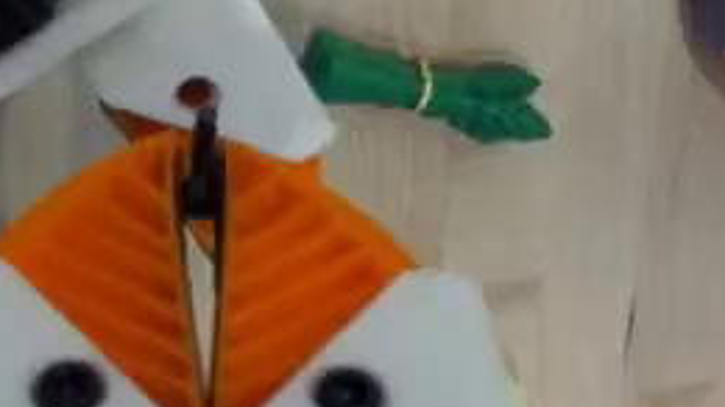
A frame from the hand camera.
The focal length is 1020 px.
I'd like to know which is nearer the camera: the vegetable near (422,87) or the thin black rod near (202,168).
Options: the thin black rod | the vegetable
the thin black rod
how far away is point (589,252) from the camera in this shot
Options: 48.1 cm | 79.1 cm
48.1 cm
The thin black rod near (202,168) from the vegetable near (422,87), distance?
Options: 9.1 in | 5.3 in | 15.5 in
9.1 in
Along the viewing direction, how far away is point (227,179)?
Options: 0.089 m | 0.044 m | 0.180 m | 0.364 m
0.180 m
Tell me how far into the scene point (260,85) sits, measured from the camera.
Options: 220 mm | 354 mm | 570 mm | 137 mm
220 mm
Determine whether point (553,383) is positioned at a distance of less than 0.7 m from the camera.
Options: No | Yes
Yes
